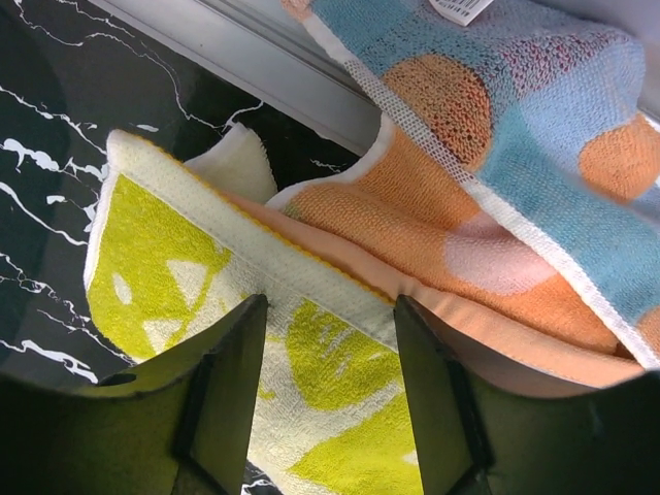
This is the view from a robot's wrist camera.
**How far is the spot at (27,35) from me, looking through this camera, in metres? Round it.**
about 0.17 m

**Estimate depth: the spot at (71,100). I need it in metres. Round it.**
about 0.18 m

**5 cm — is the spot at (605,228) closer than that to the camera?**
no

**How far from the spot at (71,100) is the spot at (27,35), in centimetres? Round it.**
about 3 cm

